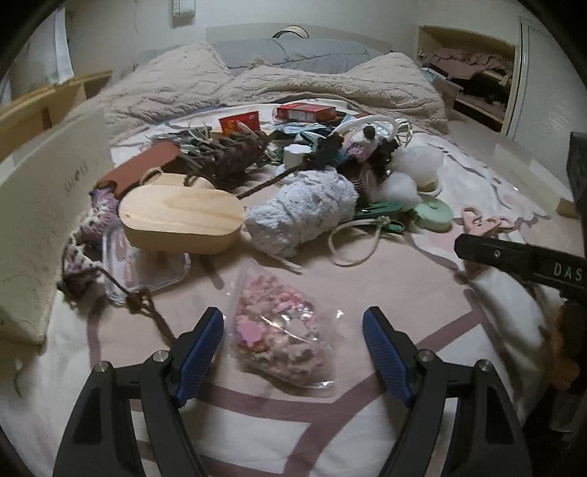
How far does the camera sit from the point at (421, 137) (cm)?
Around 37 centimeters.
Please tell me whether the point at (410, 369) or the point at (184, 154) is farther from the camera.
The point at (184, 154).
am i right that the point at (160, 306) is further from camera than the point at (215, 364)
Yep.
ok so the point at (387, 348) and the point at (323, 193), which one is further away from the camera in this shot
The point at (323, 193).
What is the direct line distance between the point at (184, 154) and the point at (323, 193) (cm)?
Around 15 centimeters.
